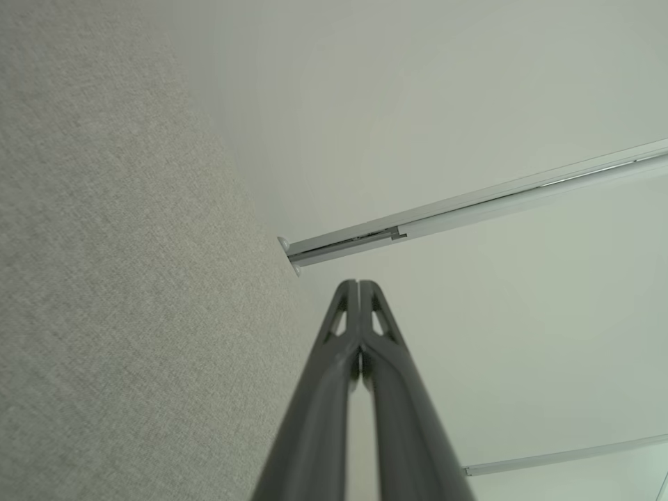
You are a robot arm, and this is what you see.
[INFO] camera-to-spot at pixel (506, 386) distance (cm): 93.5
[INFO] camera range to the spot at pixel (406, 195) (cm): 68.3
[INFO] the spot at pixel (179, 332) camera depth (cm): 22.6
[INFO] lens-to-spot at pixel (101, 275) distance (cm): 18.9
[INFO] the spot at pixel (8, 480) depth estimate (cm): 12.4
